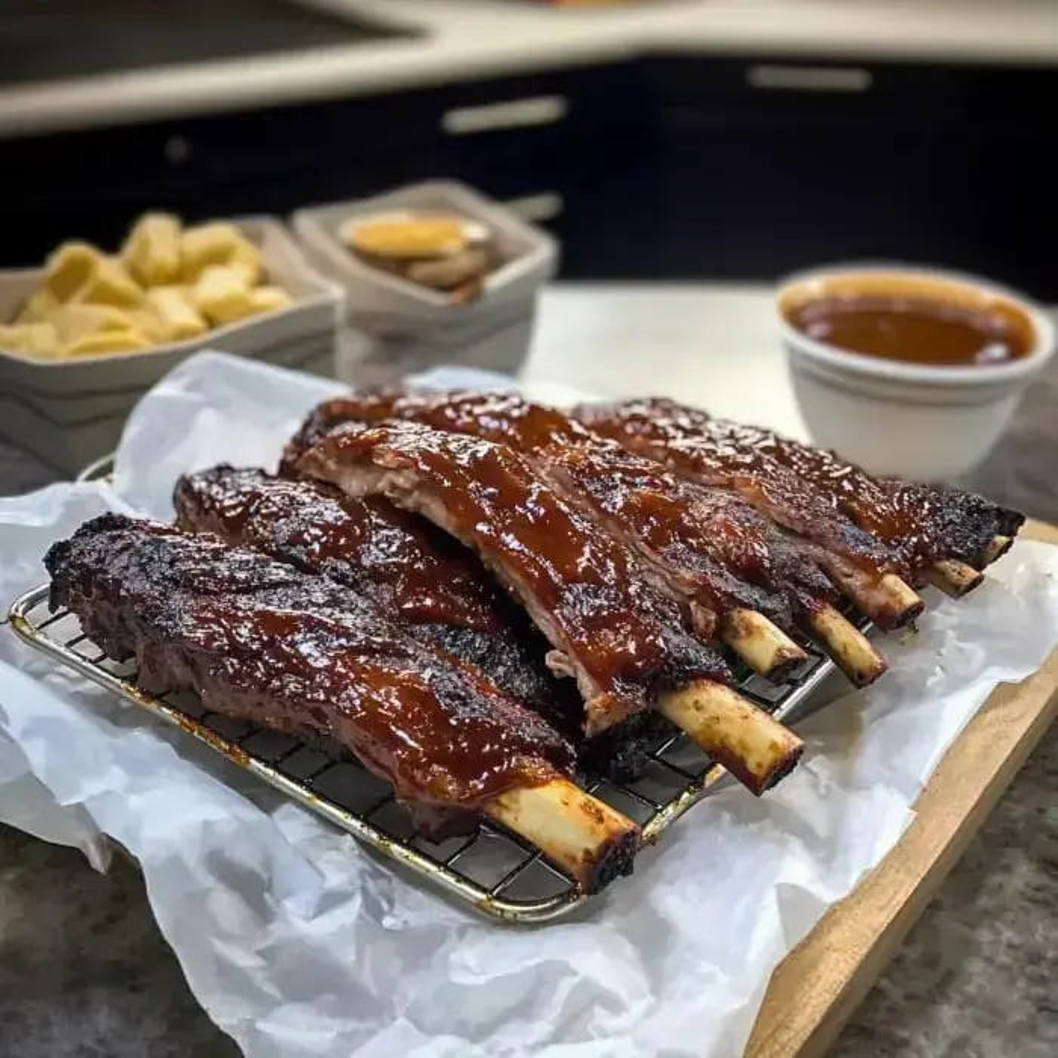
estimated width of the white square bowl at (419,310) (inches) ... 3.6
width of the white ceramic bowl at (907,392) (inches) ... 3.4
viewer distance to the barbecue rib at (652,523) (inches) ... 24.0
